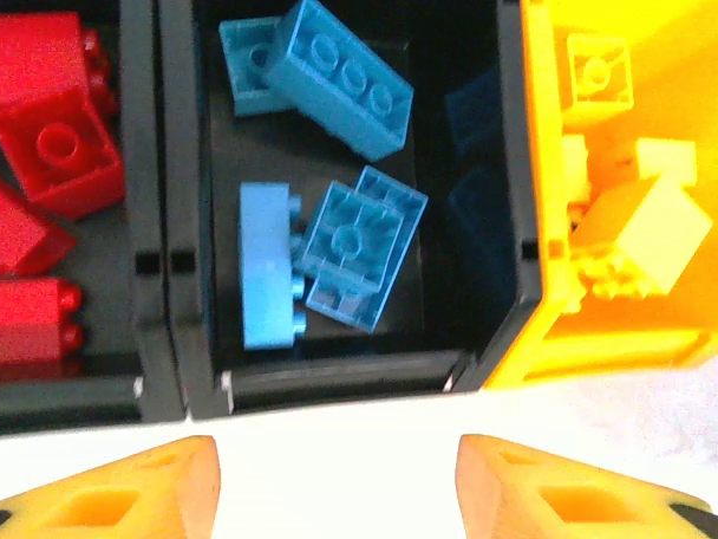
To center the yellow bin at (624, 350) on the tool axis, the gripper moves 13 cm to the right and 5 cm down.
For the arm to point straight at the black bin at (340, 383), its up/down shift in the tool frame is 4 cm down.
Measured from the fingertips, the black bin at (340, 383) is 9 cm away.
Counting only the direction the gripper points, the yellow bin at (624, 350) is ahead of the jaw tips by 11 cm.
